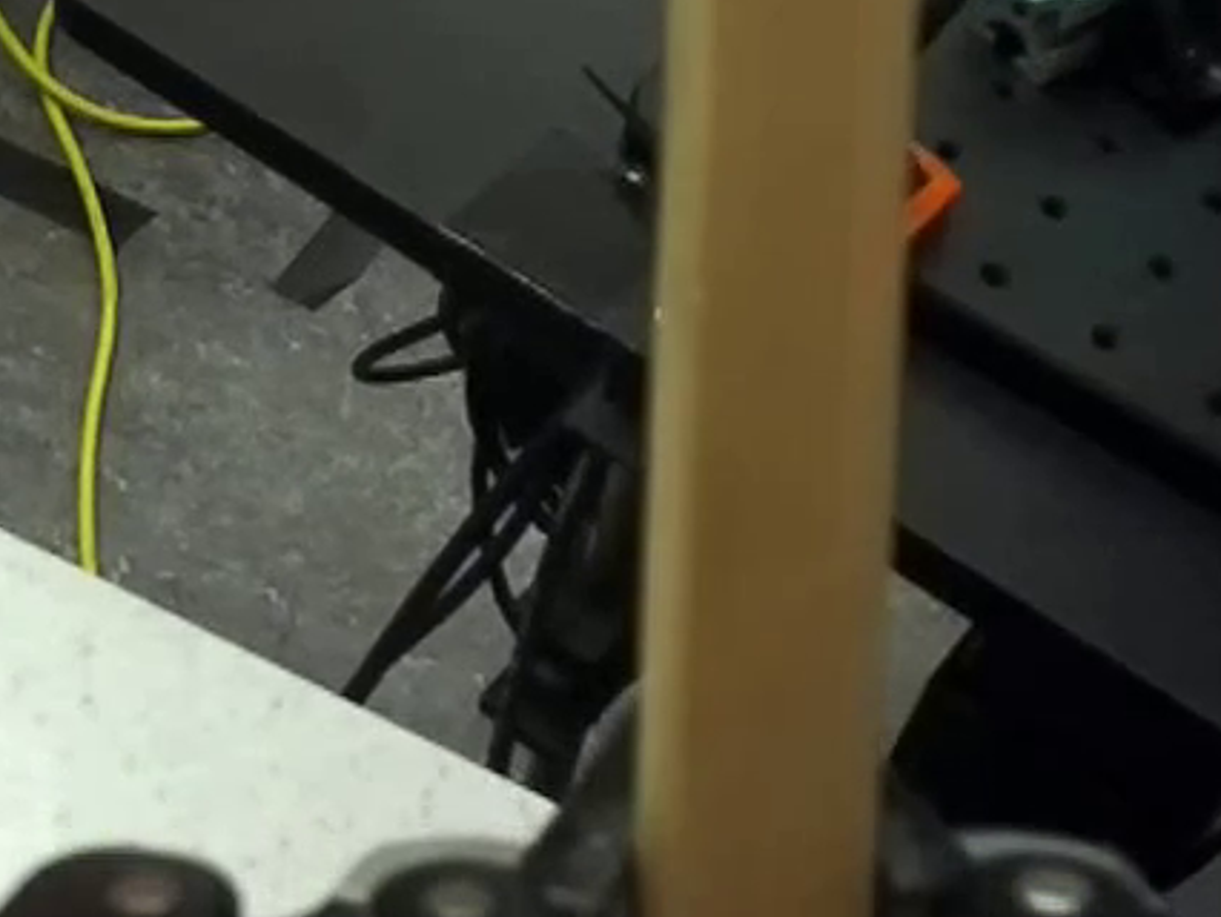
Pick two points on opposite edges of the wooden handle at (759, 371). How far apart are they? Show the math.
Real size ≈ 1.6 cm
Edge pixels: (648, 366), (900, 378)
Apparent size = √((900 - 648)² + (378 - 366)²) = 252 px
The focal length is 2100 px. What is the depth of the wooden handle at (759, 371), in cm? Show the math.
Depth = focal length × real size / apparent size = 2100 × 1.6 / 252 = 13.3 cm
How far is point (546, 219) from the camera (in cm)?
45.2
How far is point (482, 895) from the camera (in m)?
0.128
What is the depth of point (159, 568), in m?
1.332
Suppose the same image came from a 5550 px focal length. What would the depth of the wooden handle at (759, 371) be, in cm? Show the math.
Depth = focal length × real size / apparent size = 5550 × 1.6 / 252 = 35.2 cm
